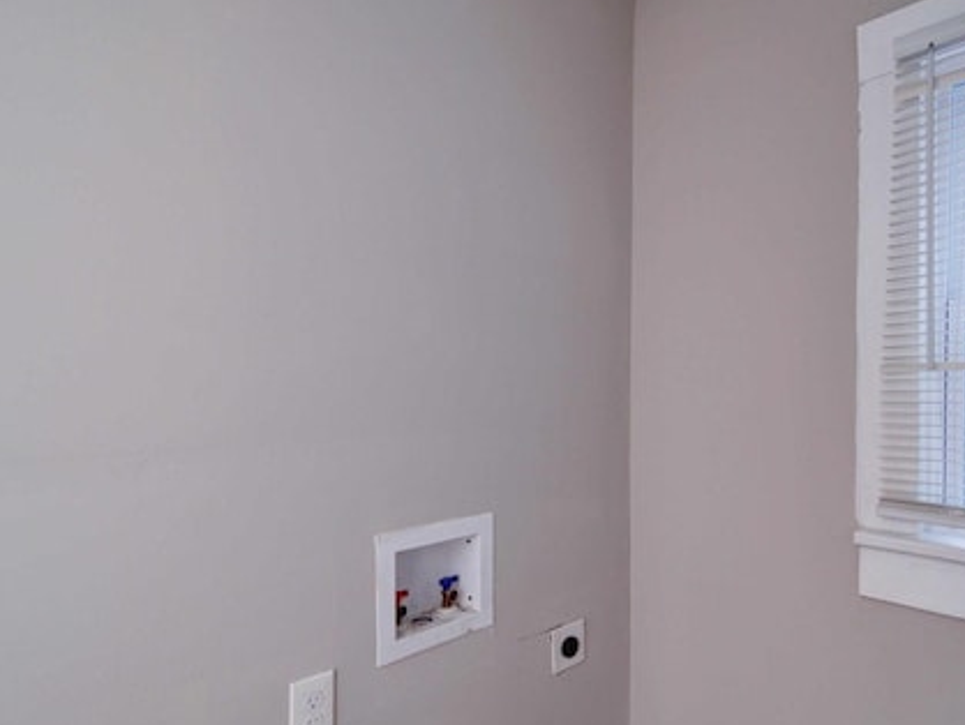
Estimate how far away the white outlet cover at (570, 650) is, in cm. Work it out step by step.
Endpoints: (583, 619), (553, 674)
Physical span ≈ 16.6 cm
Span in the image = √((583 − 553)² + (674 − 619)²) = 63 px
Focal length ≈ 560 px
Distance from the camera = focal length × physical span ÷ span in the image = 560 × 16.6 ÷ 63 = 147.6 cm
